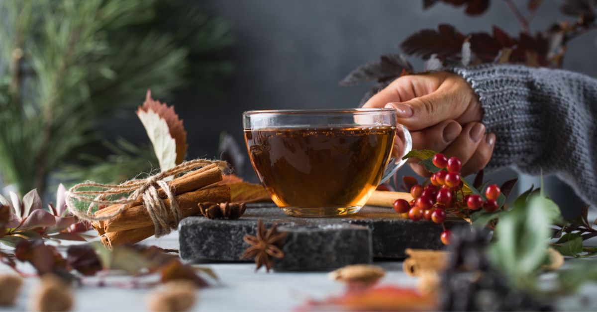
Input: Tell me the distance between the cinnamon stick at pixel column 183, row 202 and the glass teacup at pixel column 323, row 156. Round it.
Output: Around 4 in.
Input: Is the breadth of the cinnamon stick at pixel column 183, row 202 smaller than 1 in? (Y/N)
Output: Y.
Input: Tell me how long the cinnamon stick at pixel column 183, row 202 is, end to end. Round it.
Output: Around 4 in.
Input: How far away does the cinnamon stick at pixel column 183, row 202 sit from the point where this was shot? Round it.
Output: Around 23 in.
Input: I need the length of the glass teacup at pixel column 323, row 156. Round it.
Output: Around 4 in.
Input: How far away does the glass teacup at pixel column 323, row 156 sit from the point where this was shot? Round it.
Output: Around 22 in.
